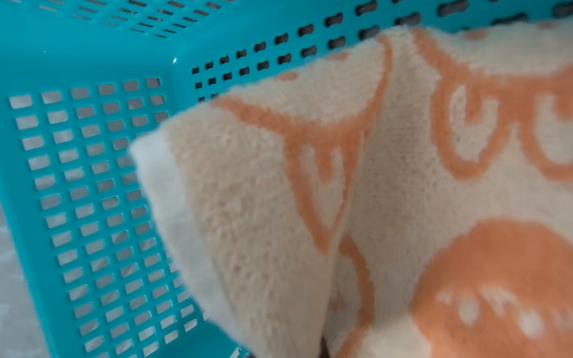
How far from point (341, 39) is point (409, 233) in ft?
0.259

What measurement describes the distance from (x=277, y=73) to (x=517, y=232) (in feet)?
0.374

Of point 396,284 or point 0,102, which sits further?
point 0,102

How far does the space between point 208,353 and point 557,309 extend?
0.673 ft

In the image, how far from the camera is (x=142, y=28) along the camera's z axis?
167 mm

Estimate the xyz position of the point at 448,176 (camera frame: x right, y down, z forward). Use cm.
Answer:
(4.7, -0.1, 9.1)

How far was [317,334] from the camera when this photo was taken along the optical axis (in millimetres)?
77

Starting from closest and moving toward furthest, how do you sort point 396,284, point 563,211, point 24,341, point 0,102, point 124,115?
point 563,211 → point 396,284 → point 0,102 → point 124,115 → point 24,341

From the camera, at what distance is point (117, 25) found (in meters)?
0.163

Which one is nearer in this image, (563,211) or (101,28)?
(563,211)

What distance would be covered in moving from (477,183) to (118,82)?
0.644 feet

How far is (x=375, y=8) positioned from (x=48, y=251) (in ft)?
0.671

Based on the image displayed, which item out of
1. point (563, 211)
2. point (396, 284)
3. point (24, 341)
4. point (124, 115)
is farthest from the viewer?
point (24, 341)

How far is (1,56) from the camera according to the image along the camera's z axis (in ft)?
0.511

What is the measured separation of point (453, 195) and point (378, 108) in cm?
3.2

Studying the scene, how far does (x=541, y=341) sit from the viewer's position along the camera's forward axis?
0.086 m

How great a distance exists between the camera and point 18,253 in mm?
179

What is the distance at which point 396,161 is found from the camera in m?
0.095

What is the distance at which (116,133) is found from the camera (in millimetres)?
194

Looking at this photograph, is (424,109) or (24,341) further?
(24,341)

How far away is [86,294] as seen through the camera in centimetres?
19.8

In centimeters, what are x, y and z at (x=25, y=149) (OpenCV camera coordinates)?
(-14.0, -1.6, 17.2)

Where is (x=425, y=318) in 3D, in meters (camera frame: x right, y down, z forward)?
(0.046, 0.042, 0.107)
